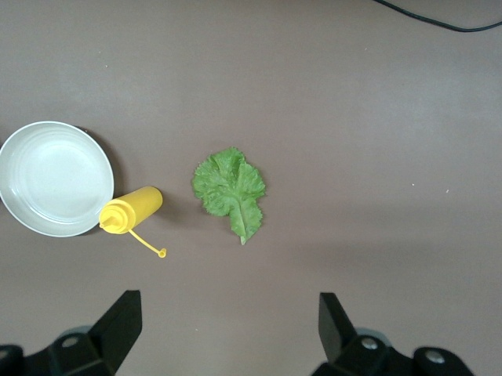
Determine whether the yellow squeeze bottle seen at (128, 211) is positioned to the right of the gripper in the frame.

no

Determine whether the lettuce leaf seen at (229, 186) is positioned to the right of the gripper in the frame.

no

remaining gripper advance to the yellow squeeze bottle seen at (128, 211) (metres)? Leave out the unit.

0.239

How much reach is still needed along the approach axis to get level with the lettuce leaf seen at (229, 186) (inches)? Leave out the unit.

14.4

